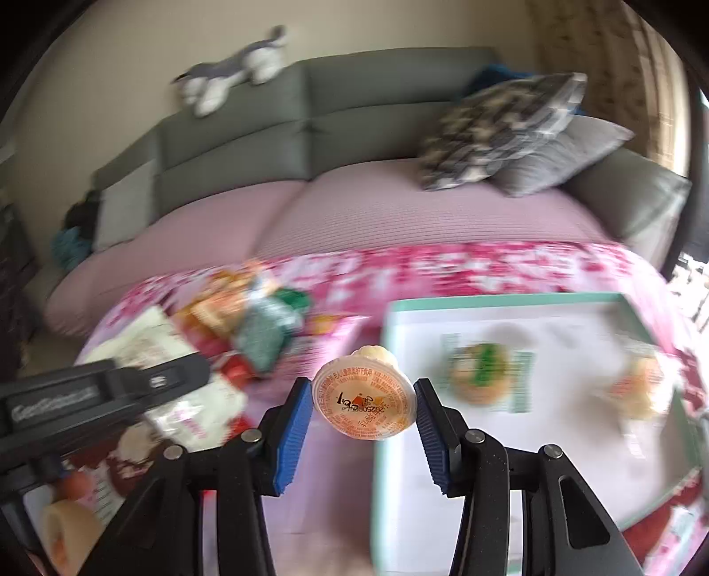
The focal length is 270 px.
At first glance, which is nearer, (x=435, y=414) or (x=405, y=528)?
(x=435, y=414)

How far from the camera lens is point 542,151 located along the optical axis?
39.5cm

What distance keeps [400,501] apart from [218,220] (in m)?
0.744

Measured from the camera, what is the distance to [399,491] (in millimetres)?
159

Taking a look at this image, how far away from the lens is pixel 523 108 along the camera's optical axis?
1.064 feet

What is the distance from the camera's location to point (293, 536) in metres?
0.141

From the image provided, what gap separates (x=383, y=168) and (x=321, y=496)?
2.461 ft

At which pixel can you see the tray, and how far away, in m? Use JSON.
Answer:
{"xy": [505, 304], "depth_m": 0.246}

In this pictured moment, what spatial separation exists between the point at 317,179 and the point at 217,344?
688mm

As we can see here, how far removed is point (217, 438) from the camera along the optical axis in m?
0.120

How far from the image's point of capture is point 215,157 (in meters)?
0.845

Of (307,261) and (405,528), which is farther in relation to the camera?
(307,261)

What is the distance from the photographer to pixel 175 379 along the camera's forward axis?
0.327ft

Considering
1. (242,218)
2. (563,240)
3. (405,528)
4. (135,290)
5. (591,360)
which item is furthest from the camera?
(242,218)

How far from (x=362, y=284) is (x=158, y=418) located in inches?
10.65

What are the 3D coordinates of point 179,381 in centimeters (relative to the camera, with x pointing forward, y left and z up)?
(10.2, 8.2, -3.1)

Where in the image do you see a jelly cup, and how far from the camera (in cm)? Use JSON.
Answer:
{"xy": [364, 398], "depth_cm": 10.6}

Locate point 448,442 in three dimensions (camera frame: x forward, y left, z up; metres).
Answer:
(0.072, -0.027, -0.039)

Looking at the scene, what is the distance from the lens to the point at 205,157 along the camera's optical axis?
2.804ft
